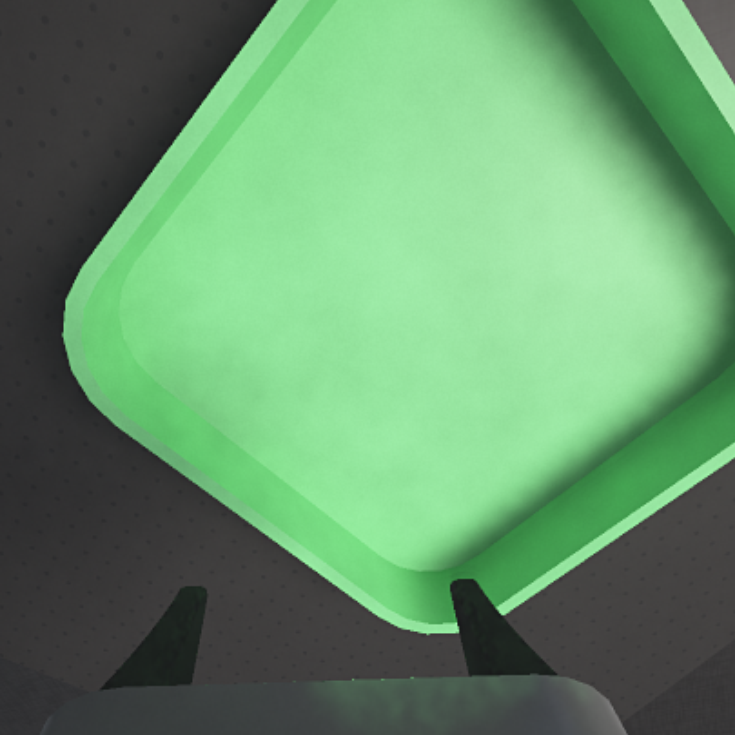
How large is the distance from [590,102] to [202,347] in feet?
0.533

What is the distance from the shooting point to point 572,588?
0.266m

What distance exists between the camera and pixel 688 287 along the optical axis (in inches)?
8.31

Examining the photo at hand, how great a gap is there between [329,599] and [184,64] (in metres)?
0.238

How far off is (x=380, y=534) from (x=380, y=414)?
0.207ft

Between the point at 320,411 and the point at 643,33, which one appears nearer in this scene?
the point at 643,33

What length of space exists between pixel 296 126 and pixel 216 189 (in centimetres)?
3.5

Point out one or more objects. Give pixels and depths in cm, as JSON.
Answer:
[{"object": "tray", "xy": [461, 260], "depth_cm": 20.2}]

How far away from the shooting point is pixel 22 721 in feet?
0.933

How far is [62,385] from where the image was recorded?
0.212m

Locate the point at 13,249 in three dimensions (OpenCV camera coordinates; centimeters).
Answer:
(-13.3, -4.4, 19.3)

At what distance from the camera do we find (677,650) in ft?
0.936

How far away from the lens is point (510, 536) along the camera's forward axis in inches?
9.64

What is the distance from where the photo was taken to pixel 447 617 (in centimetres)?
22.6

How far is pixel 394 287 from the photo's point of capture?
20.4cm

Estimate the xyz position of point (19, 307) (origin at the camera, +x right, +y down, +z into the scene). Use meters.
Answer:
(-0.137, -0.023, 0.201)
